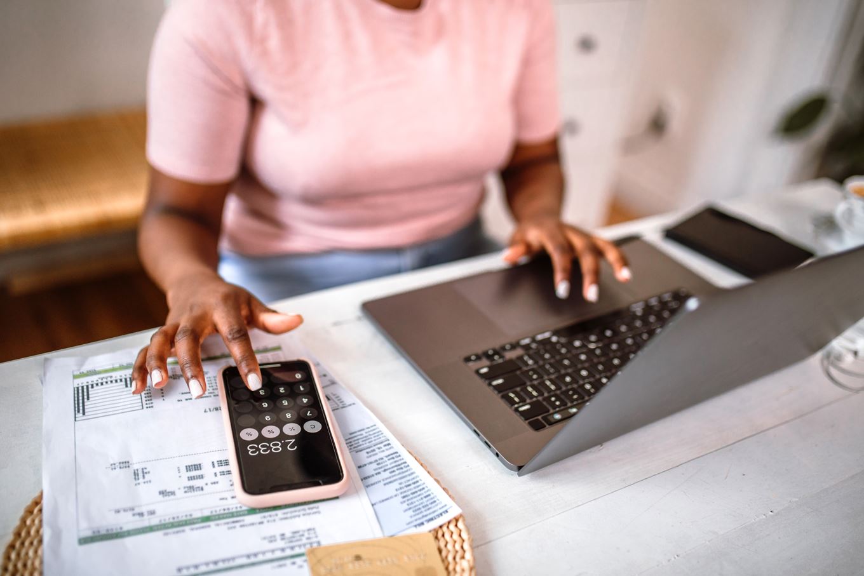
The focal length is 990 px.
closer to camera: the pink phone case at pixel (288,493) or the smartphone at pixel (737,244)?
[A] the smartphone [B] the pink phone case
B
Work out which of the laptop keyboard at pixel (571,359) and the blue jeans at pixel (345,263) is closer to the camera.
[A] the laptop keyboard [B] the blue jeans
A
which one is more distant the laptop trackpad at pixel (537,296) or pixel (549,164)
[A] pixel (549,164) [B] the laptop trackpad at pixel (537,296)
A
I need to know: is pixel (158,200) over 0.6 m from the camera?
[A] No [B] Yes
B
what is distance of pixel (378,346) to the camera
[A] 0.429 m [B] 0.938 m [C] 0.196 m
B
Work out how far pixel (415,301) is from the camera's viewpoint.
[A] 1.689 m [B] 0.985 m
B
